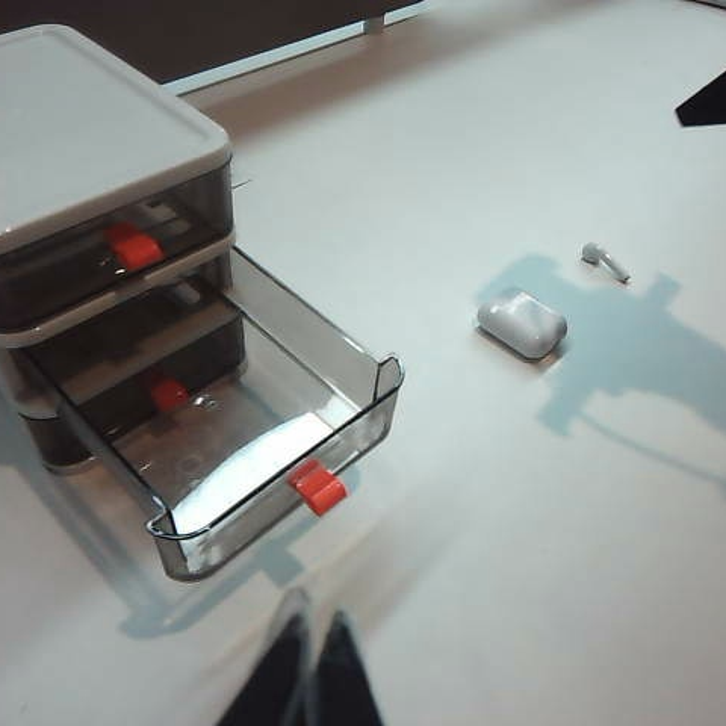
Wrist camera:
To grab the lid, do I steer left or right?
=> left
How far ahead of your fingertips is the lid, counting only the way the gripper faces?
=> about 25.9 centimeters
